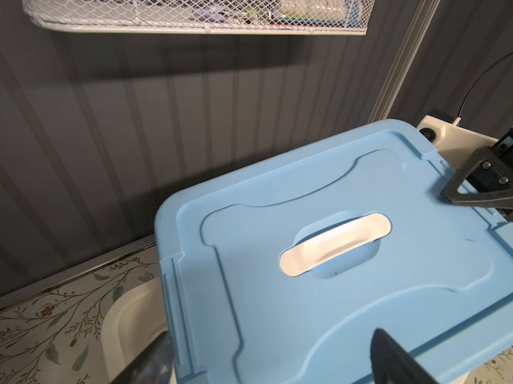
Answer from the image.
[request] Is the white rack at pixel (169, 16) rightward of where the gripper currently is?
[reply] no
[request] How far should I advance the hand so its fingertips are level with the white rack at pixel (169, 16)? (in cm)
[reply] The white rack at pixel (169, 16) is 19.2 centimeters ahead.
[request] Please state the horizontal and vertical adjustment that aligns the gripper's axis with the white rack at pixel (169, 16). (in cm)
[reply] The in-plane displacement from the gripper axis to the white rack at pixel (169, 16) amounts to 8.5 centimeters left and 13.7 centimeters up.
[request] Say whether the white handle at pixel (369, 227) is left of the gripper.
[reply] no
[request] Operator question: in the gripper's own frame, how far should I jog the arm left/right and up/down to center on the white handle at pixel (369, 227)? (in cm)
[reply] The alignment correction needed for the white handle at pixel (369, 227) in the end effector's frame is 9.7 centimeters right and 2.8 centimeters down.
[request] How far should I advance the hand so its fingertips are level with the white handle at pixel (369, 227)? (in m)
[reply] Around 0.131 meters to go.
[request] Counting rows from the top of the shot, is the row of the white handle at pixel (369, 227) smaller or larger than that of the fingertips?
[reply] The row number is smaller for the white handle at pixel (369, 227).
